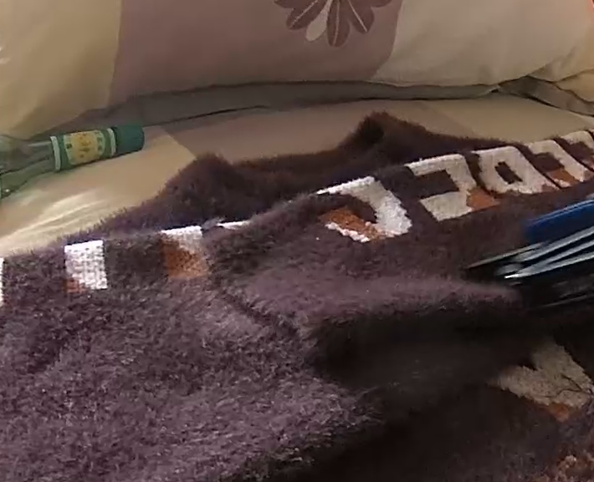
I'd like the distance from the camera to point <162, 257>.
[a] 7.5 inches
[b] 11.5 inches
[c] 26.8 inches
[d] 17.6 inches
b
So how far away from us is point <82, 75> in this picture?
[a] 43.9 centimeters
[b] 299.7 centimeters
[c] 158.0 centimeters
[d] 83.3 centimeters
a
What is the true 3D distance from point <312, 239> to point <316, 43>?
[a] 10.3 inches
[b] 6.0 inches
a
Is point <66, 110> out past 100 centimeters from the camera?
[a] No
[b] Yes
a
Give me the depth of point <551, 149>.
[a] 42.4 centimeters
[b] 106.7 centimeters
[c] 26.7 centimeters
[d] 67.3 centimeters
a
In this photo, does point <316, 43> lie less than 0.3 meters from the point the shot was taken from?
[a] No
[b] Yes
a
